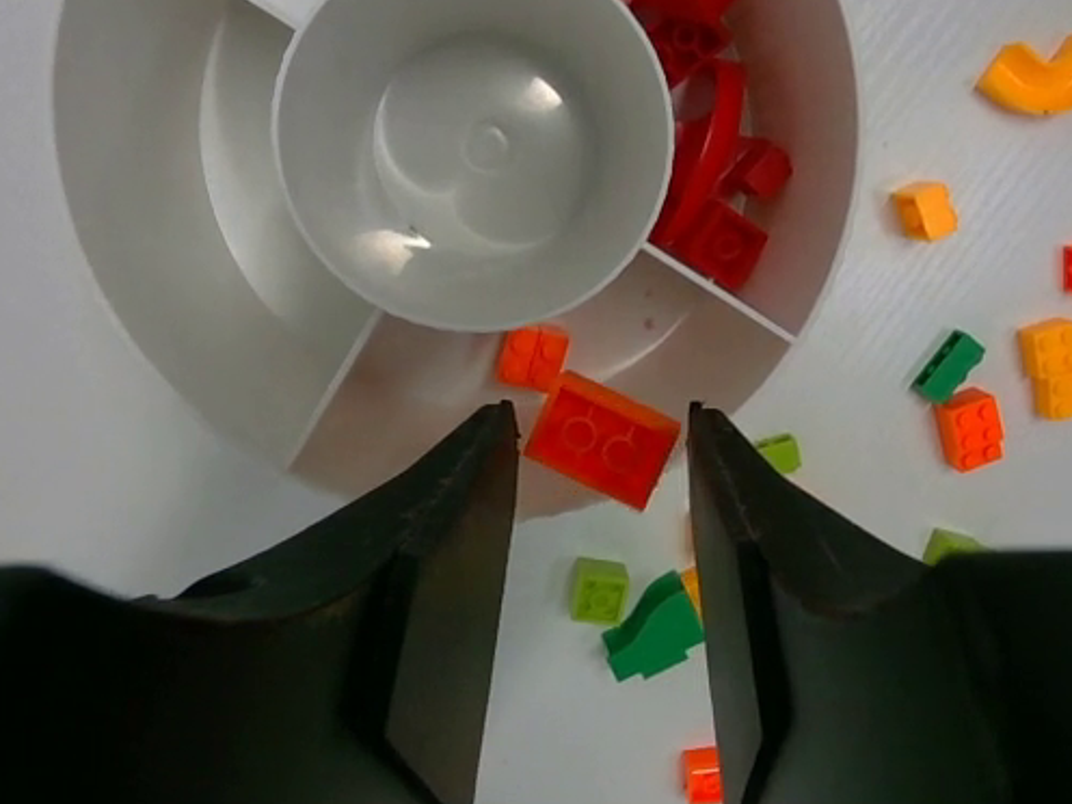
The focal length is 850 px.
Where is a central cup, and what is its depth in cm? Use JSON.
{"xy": [472, 106], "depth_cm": 22.1}
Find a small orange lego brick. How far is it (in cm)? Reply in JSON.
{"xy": [967, 420], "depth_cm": 27.3}
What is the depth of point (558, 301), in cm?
14.3
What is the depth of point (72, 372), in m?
0.24
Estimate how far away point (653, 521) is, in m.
0.28
